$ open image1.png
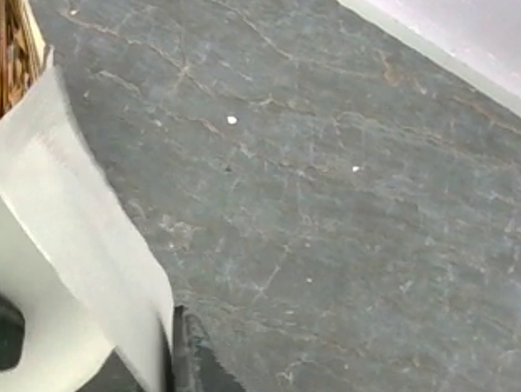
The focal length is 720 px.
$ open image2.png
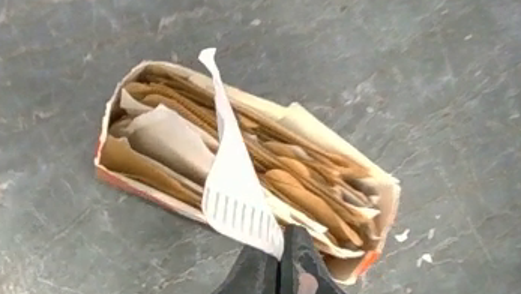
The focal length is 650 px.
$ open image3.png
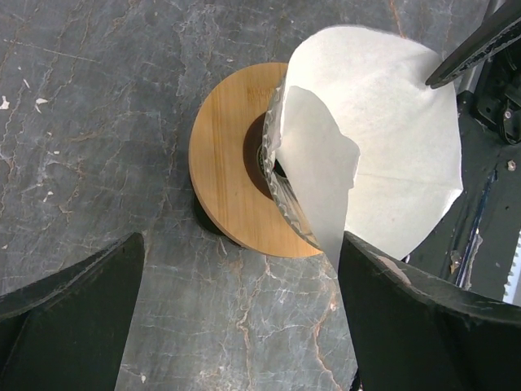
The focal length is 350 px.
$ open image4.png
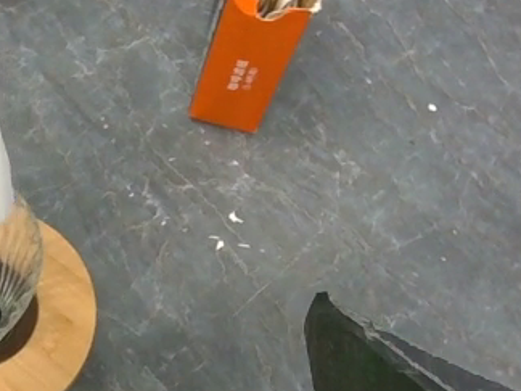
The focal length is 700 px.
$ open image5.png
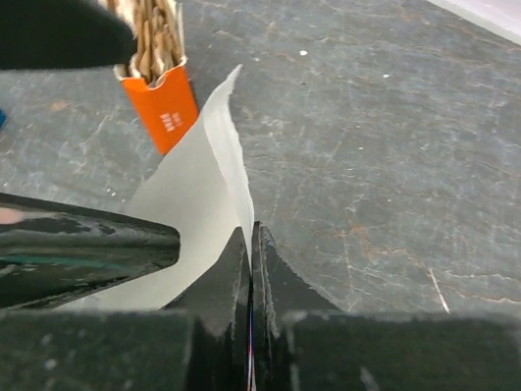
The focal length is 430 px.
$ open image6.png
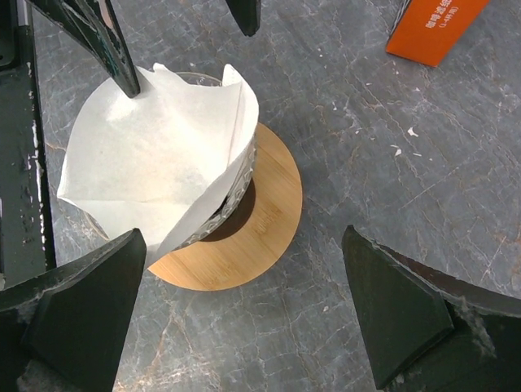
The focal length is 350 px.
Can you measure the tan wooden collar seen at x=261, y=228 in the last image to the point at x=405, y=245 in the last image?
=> 15.8 centimetres.
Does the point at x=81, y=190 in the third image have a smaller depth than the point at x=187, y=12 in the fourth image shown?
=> Yep.
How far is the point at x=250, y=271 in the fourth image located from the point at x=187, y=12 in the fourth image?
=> 23.6 centimetres.
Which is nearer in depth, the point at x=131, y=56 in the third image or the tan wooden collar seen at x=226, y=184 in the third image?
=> The tan wooden collar seen at x=226, y=184 in the third image.
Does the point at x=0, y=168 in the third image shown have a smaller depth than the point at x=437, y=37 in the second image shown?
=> Yep.
